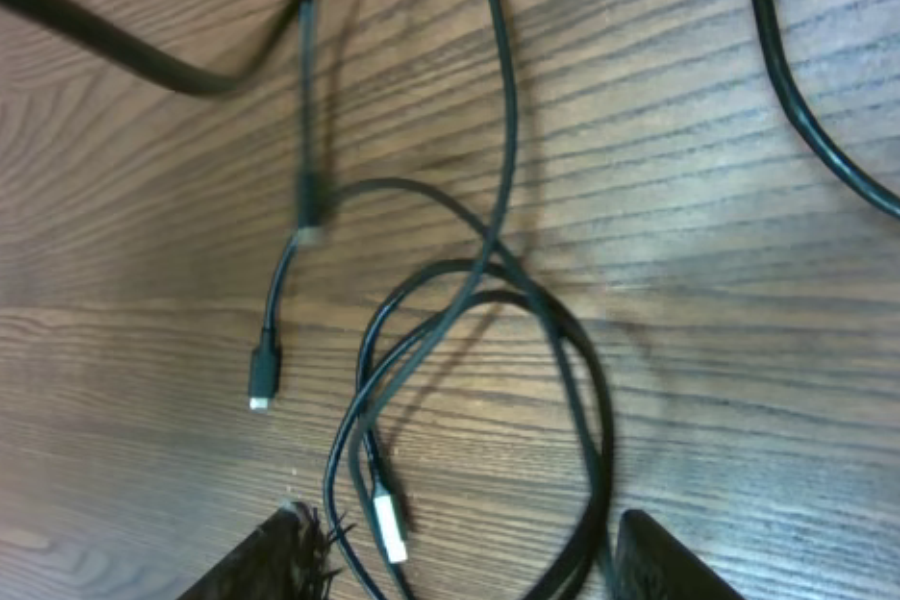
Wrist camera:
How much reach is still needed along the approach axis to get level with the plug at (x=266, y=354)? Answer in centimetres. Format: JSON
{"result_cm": 17.8}
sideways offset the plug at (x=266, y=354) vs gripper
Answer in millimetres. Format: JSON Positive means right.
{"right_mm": -97}
